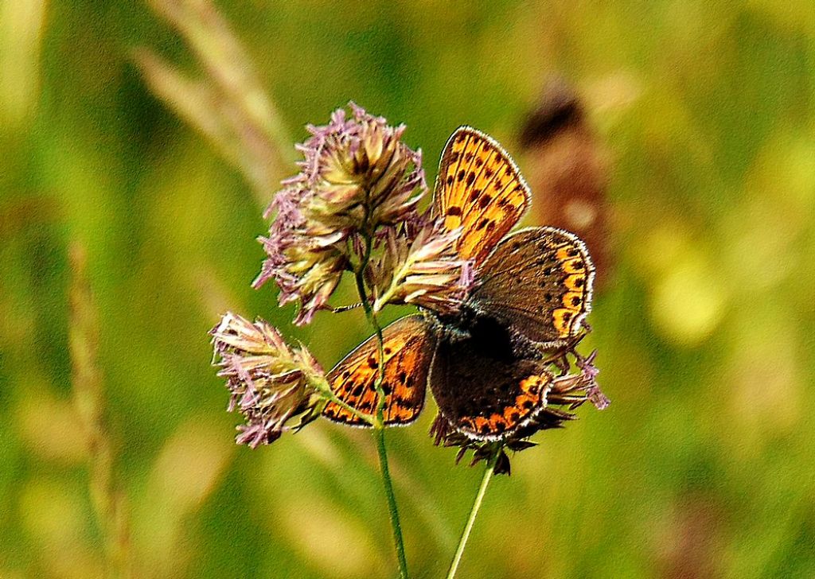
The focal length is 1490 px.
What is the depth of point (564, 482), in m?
0.171
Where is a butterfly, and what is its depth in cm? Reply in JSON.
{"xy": [489, 316], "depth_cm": 14.5}
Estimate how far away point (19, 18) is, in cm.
17.4
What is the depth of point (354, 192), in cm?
12.9
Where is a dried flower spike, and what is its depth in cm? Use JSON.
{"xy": [337, 204], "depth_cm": 13.0}
